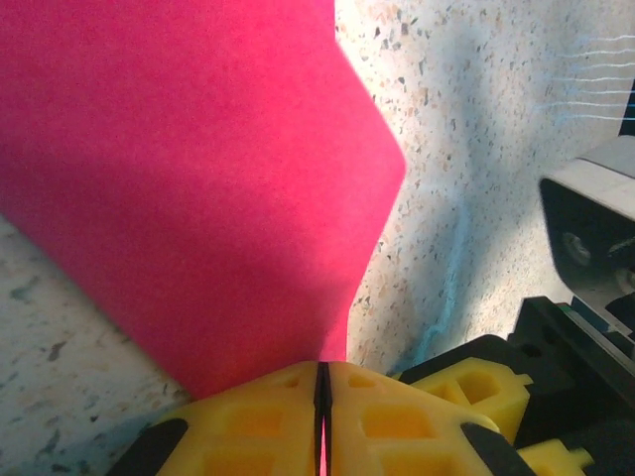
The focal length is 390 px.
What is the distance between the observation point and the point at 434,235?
13.5cm

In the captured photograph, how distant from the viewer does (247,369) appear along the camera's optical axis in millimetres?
77

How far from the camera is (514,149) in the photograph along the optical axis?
18.1 cm

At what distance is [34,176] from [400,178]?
0.269 feet

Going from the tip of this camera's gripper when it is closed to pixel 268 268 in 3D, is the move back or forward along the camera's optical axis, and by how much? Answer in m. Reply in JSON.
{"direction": "back", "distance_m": 0.018}

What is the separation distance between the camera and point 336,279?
91 millimetres

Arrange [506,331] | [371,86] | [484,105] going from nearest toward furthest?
1. [371,86]
2. [484,105]
3. [506,331]

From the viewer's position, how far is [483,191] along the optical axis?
16.3cm

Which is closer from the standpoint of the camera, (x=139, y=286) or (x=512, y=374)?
(x=139, y=286)

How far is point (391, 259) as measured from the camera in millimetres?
116

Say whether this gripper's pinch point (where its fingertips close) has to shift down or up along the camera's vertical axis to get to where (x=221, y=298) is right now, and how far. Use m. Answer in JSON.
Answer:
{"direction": "up", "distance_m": 0.023}

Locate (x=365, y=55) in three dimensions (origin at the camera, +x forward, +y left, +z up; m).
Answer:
(0.085, -0.011, 0.040)

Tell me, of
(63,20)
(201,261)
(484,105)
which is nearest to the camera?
(63,20)

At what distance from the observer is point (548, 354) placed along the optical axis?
12.4 cm

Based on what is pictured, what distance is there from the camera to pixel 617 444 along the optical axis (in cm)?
9.3

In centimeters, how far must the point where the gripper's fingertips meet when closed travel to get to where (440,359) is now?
5.6

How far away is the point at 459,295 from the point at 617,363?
2.51 inches

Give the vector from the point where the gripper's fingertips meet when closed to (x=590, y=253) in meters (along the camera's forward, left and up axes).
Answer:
(0.011, -0.073, 0.030)

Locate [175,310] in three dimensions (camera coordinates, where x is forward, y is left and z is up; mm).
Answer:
(63, 23, -12)

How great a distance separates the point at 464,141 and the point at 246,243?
9.9 cm

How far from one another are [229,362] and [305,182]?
0.037 m

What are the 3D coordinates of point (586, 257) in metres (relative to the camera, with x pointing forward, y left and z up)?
(0.107, -0.075, -0.006)

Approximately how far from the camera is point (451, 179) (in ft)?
0.444

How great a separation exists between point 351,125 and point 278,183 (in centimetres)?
2.3

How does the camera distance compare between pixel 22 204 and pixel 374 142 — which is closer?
pixel 22 204

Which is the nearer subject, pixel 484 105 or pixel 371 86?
pixel 371 86

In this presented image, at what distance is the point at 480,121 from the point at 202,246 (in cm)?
12.1
